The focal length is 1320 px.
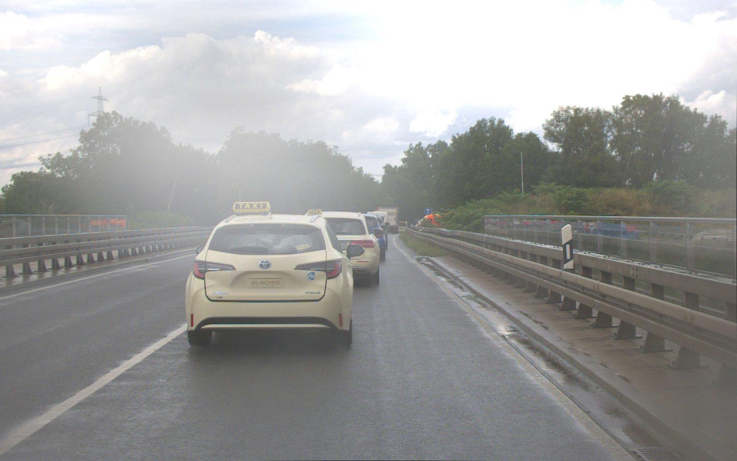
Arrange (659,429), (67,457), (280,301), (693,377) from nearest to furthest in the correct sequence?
(67,457)
(659,429)
(693,377)
(280,301)

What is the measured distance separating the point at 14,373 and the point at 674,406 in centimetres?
613

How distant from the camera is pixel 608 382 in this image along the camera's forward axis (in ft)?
36.8

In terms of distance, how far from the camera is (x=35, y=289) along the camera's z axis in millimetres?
24397

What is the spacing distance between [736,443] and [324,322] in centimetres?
560

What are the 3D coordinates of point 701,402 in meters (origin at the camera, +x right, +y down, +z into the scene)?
(2.48, 1.30, 9.71)

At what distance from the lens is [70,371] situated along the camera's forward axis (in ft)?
39.7

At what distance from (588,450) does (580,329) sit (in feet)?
24.2

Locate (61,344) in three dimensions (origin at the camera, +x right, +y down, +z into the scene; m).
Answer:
(-3.38, 1.31, 14.63)

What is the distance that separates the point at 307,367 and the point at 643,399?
386 centimetres

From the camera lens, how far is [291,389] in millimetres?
11074

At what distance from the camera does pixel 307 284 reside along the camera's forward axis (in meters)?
13.1

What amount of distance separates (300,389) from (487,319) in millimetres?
7328

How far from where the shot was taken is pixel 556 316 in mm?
17625

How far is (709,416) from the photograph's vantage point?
30.3 feet

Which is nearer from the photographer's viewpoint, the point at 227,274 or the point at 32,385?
the point at 32,385

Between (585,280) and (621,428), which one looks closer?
(621,428)

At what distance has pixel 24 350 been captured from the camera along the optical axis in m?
14.1

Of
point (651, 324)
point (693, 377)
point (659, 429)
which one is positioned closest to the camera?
point (659, 429)

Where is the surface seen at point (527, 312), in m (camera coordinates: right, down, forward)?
(2.29, 1.21, 18.61)

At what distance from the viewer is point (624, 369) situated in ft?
39.0

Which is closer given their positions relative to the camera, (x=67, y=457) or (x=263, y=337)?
(x=67, y=457)

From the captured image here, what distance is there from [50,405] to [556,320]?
8403 mm
